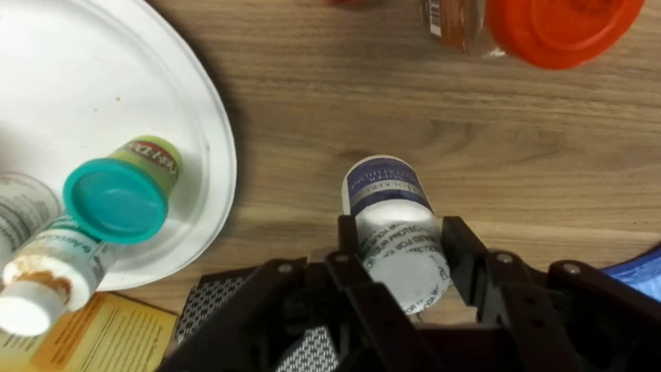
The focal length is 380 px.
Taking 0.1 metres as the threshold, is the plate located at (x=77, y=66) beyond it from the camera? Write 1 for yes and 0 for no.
1
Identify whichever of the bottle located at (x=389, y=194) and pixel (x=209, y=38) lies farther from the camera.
pixel (x=209, y=38)
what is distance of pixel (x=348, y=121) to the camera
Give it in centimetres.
24.3 centimetres
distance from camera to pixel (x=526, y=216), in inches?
11.4 inches
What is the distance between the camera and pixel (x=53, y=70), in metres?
0.216 metres
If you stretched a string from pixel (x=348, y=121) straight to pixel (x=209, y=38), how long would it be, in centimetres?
9.4 centimetres
